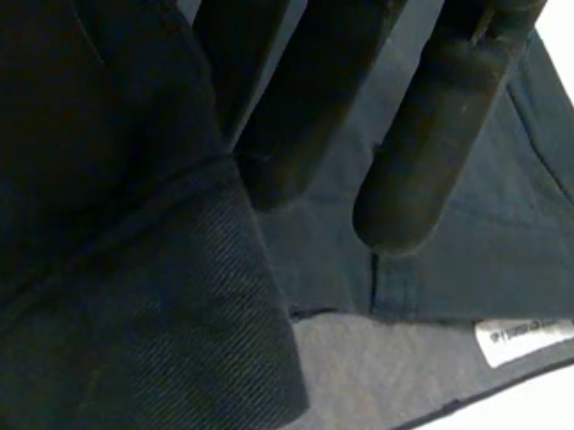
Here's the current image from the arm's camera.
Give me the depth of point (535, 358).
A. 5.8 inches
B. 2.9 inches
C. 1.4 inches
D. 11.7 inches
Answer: D
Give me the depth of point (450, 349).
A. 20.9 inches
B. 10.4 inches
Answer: B
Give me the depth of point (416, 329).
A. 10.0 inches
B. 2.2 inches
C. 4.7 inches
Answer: A
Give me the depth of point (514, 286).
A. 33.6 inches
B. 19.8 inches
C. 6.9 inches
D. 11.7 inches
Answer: D
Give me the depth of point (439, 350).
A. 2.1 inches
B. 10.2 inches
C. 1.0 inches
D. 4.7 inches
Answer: B
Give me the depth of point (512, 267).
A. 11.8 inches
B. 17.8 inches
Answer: A
